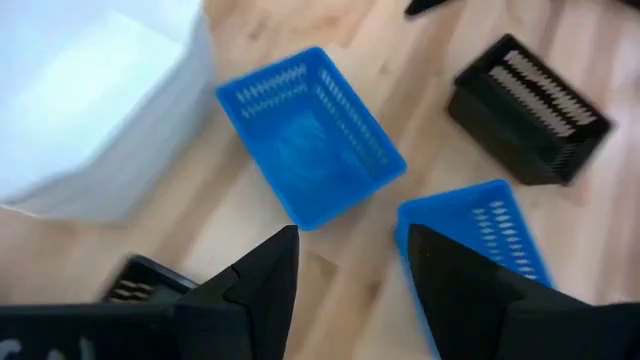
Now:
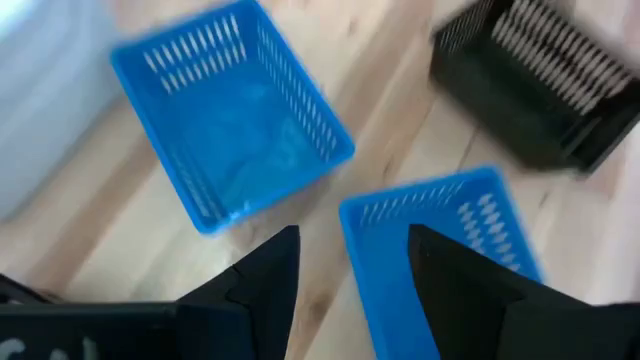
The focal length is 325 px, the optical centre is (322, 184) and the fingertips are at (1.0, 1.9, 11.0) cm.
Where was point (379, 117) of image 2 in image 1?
[409, 141]
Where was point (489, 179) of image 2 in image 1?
[500, 189]
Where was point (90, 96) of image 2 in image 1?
[192, 121]
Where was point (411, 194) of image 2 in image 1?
[442, 200]
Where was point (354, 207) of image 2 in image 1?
[407, 210]
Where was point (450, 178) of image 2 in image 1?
[473, 188]
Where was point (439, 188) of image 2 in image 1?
[462, 196]
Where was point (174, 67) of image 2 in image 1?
[255, 100]
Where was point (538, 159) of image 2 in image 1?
[530, 174]
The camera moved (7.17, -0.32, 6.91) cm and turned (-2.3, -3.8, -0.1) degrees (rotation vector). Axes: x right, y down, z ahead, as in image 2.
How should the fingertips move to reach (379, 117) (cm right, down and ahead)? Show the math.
Match in image 1: (409, 141)
Lens distortion: small
With the camera's turn undone = (409, 141) rotated by (2.3, 3.8, 0.1) degrees = (433, 127)
Parallax in x = 433 − 379 = 54 px
Pixels from centre = 433 − 322 = 111 px
Depth = (focal length × move right − pixels from centre × move ahead) ÷ parallax = (325 × 7.17 − 111 × 6.91) ÷ 54 = (2330.25 − 767.01) ÷ 54 = 1563.24 ÷ 54 = 28.9 cm
Right of the camera = (x − centre x) × depth ÷ focal length = (379 − 322) × 28.9 ÷ 325 = 5.1 cm
Down from the camera = (y − centre y) × depth ÷ focal length = (117 − 184) × 28.9 ÷ 325 = -6.0 cm
Offset = (right, down, depth) − fingertips = (5.1, -6.0, 28.9) − (1.0, 1.9, 11.0) = (4.1, -7.9, 17.9) cm
Is that point where the fingertips would close? no
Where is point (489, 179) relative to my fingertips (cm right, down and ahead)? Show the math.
Match in image 1: (500, 189)
Lens distortion: small
With the camera's turn undone = (500, 189) rotated by (2.3, 3.8, 0.1) degrees = (529, 176)
Parallax in x = 529 − 489 = 40 px
Pixels from centre = 529 − 322 = 207 px
Depth = (focal length × move right − pixels from centre × move ahead) ÷ parallax = (325 × 7.17 − 207 × 6.91) ÷ 40 = (2330.25 − 1430.37) ÷ 40 = 899.88 ÷ 40 = 22.5 cm
Right of the camera = (x − centre x) × depth ÷ focal length = (489 − 322) × 22.5 ÷ 325 = 11.6 cm
Down from the camera = (y − centre y) × depth ÷ focal length = (179 − 184) × 22.5 ÷ 325 = -0.3 cm
Offset = (right, down, depth) − fingertips = (11.6, -0.3, 22.5) − (1.0, 1.9, 11.0) = (10.6, -2.2, 11.5) cm
Is that point where the fingertips would close? no
